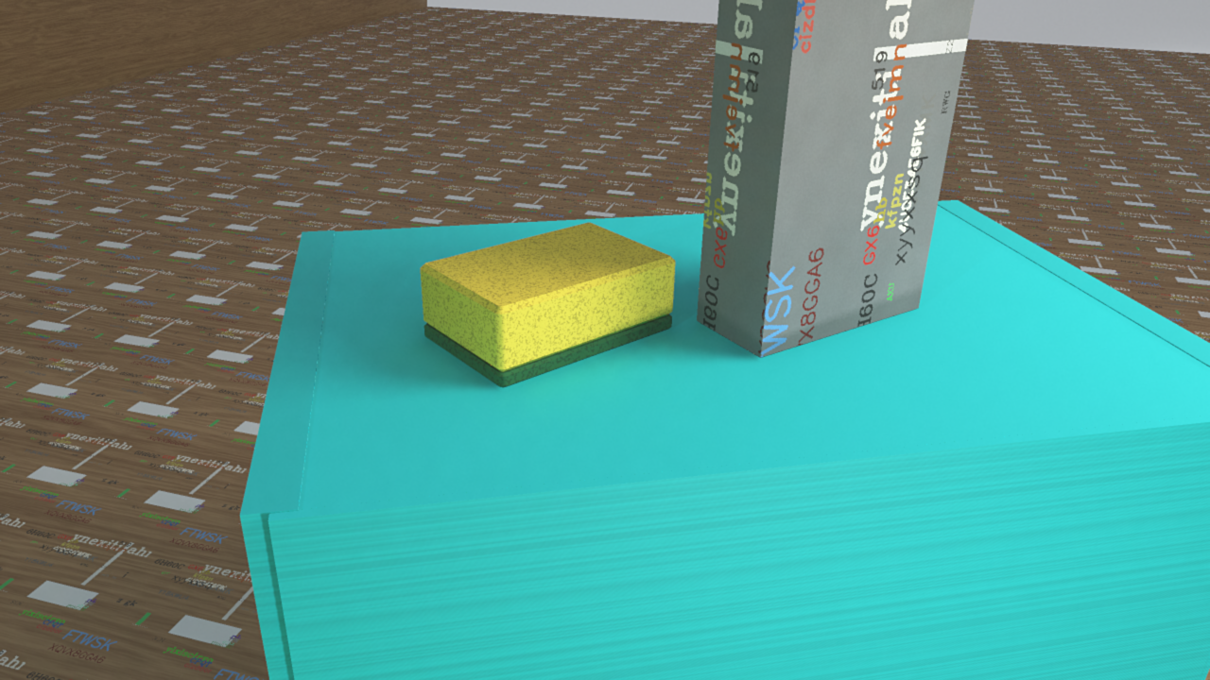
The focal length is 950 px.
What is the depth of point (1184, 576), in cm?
36.6
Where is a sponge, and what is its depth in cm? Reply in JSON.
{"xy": [545, 300], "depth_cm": 34.1}
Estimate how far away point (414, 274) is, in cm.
44.0
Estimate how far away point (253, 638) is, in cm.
87.6
